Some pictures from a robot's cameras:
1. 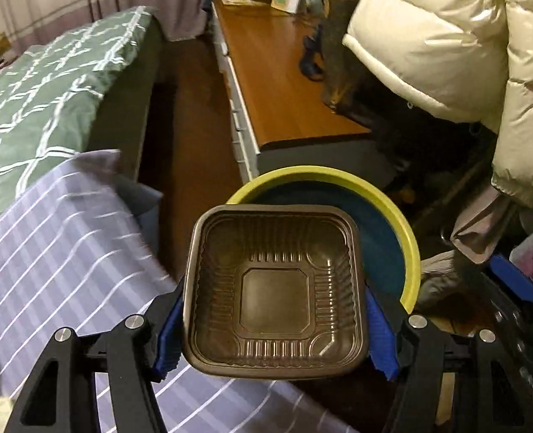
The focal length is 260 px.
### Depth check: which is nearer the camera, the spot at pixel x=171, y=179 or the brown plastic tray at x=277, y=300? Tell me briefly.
The nearer one is the brown plastic tray at x=277, y=300.

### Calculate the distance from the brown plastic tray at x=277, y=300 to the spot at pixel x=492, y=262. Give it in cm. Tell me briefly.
My estimate is 40.6 cm.

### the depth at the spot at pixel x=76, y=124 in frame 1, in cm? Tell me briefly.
Somewhere near 56.0 cm.

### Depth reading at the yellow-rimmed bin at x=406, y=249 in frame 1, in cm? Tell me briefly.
It's roughly 28.0 cm from the lens.

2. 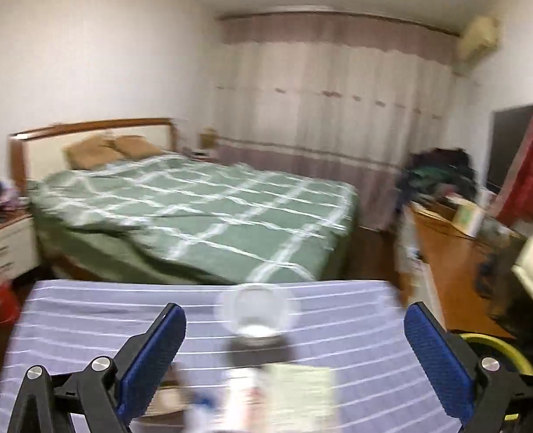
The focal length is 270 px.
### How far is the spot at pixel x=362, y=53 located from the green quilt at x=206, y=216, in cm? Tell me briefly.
Somewhere around 265.8 cm.

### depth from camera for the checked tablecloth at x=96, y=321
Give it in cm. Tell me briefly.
33.1 cm from the camera.

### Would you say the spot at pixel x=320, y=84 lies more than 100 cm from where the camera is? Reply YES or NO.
YES

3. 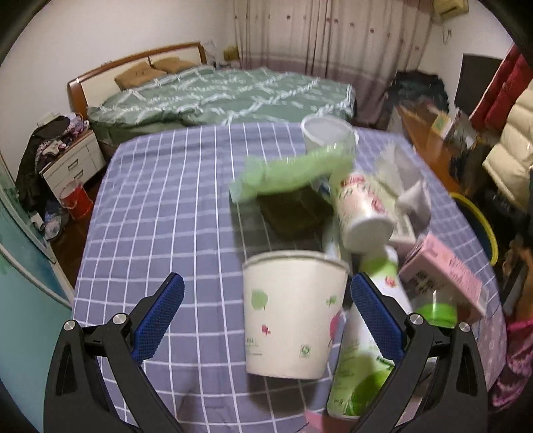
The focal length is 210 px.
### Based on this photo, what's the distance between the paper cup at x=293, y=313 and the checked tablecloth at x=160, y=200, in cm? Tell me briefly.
Roughly 22.7 cm in a straight line.

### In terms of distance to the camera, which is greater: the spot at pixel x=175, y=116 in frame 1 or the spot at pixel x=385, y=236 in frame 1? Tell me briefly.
It would be the spot at pixel x=175, y=116 in frame 1.

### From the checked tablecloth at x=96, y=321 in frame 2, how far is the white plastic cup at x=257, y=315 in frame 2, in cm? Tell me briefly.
They're about 25.3 cm apart.

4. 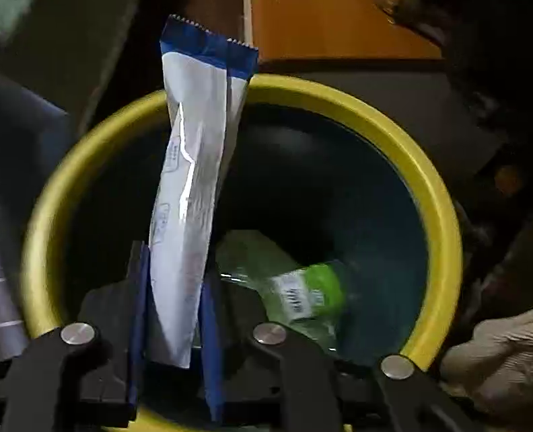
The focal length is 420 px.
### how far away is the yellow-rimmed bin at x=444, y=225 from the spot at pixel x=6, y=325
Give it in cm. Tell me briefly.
About 23.4 cm apart.

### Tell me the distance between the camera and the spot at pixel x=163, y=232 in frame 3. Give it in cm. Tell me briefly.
I'd say 22.0 cm.

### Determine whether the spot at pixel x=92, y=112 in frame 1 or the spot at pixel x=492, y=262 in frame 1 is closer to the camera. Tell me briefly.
The spot at pixel x=492, y=262 in frame 1, it seems.

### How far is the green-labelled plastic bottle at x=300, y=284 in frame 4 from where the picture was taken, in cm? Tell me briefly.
Maybe 33.6 cm.

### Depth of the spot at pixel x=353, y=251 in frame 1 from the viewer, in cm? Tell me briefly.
Somewhere near 10.2 cm.

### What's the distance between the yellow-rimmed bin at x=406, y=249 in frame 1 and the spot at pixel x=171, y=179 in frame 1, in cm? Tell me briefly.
Just about 121.9 cm.

